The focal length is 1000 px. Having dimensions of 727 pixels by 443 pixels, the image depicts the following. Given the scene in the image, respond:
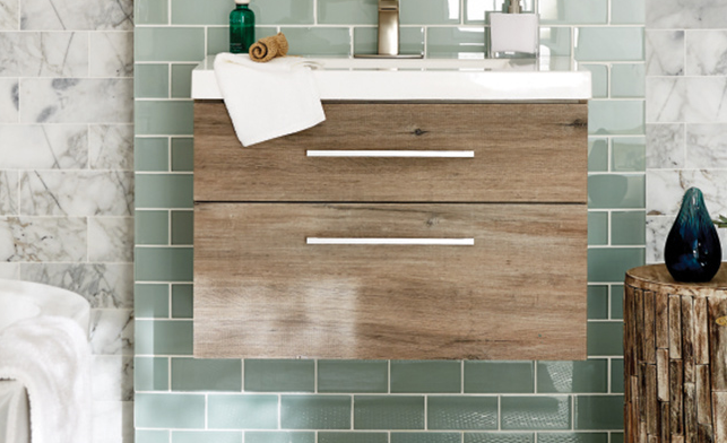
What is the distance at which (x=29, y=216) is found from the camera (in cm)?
305

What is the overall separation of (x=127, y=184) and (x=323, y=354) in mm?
981

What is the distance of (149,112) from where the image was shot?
9.34 ft

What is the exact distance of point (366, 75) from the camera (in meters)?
2.31

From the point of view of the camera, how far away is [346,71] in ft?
7.66

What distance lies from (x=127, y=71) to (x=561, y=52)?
1.27 m

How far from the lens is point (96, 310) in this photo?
10.1 ft

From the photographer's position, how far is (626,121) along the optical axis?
2.76m

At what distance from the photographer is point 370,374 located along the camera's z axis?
289cm

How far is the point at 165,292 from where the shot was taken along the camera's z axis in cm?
291

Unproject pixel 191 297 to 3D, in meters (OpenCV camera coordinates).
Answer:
(-0.49, 0.22, 2.91)

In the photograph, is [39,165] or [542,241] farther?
[39,165]

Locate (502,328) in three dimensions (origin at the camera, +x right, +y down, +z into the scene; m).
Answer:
(0.33, 0.25, 2.35)

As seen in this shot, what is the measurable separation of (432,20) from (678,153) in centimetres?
84

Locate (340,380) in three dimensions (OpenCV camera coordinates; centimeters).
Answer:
(-6, 46, 290)

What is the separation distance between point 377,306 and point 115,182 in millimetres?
1069

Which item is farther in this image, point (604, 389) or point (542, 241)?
point (604, 389)

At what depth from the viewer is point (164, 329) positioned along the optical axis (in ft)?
9.57

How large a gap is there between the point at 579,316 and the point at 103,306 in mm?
1478

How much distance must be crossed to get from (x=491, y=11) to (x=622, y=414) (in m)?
1.21

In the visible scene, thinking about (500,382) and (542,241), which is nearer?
(542,241)
